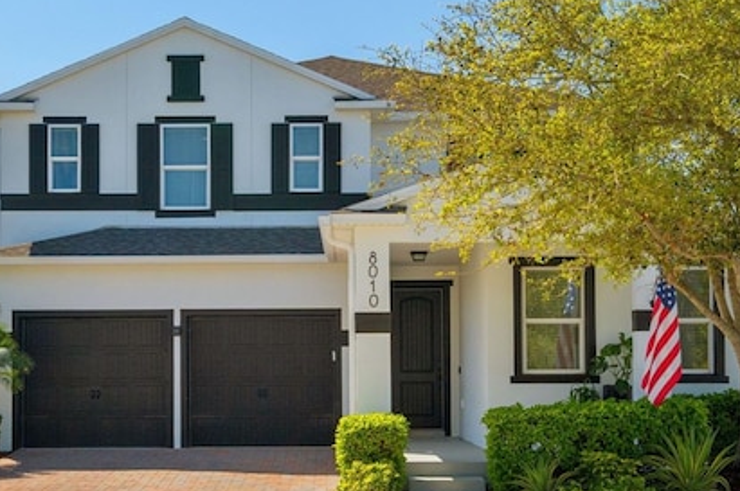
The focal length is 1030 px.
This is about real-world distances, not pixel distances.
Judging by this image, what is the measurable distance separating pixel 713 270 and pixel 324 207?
1087 cm

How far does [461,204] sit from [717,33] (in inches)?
95.6

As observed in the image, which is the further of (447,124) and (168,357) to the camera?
(168,357)

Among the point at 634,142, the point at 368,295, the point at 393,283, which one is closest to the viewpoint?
the point at 634,142

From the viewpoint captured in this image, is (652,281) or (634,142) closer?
(634,142)

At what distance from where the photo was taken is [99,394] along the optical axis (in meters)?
16.5

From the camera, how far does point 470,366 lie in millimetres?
15116

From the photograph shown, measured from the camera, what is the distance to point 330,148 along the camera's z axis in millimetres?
19092

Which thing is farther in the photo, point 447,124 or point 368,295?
point 368,295

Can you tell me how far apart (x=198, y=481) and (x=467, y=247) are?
577 centimetres

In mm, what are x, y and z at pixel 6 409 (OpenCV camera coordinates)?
(-5845, 2631, 16275)

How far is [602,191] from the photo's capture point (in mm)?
8032

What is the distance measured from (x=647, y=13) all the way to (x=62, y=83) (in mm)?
13327

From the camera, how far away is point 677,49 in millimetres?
7689

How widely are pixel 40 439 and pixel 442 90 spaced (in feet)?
34.4

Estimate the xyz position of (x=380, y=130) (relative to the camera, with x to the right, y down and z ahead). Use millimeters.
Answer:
(207, -2244, 20116)

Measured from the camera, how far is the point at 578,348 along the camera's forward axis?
14.1 meters

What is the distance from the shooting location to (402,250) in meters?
15.1

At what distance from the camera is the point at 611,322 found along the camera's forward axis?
14.0m

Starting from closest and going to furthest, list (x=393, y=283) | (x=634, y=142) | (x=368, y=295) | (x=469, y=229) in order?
(x=634, y=142)
(x=469, y=229)
(x=368, y=295)
(x=393, y=283)

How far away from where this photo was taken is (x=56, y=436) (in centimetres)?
1645

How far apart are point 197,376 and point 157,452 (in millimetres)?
1401

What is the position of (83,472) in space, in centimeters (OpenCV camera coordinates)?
(-398, 315, 1408)
